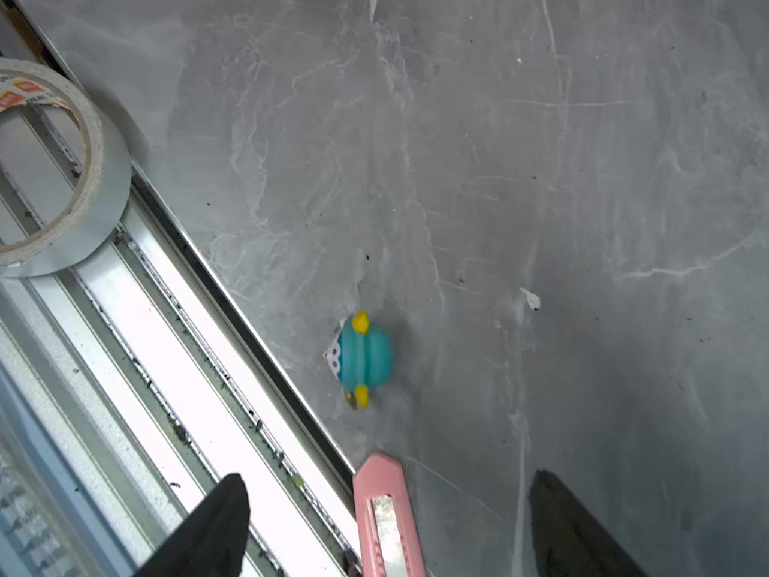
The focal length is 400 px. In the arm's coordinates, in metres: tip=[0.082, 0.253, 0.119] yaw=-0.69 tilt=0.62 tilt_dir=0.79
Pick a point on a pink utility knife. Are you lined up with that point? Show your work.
Pink utility knife: at (388, 544)
Going straight down, the gripper lands at: (377, 411)
Error right in the picture ≈ 0.006 m
Error up in the picture ≈ -0.056 m
Picture right, in the arm's axes = (cos(yaw), sin(yaw)) = (cos(-0.69), sin(-0.69)) = (0.771, -0.637)
Picture up, in the arm's axes = (-sin(yaw), cos(yaw)) = (0.637, 0.771)
Move = error right · picture right + error up · picture up = 0.006 · (0.771, -0.637) + (-0.056) · (0.637, 0.771) = (-0.031, -0.047) m
New position = tip + move = (0.082, 0.253) + (-0.031, -0.047) = (0.051, 0.206) m
Length of the move = √((-0.031)² + (-0.047)²) = 0.056 m
Lined up (within 0.02 m)? 0.056 ≥ 0.02, so no
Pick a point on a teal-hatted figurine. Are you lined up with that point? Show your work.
Teal-hatted figurine: at (363, 360)
Going straight down, the gripper lands at: (377, 411)
Error right in the picture ≈ -0.008 m
Error up in the picture ≈ 0.026 m
Picture right, in the arm's axes = (cos(yaw), sin(yaw)) = (cos(-0.69), sin(-0.69)) = (0.771, -0.637)
Picture up, in the arm's axes = (-sin(yaw), cos(yaw)) = (0.637, 0.771)
Move = error right · picture right + error up · picture up = -0.008 · (0.771, -0.637) + 0.026 · (0.637, 0.771) = (0.010, 0.025) m
New position = tip + move = (0.082, 0.253) + (0.010, 0.025) = (0.092, 0.278) m
Length of the move = √(0.010² + 0.025²) = 0.027 m
Lined up (within 0.02 m)? 0.027 ≥ 0.02, so no
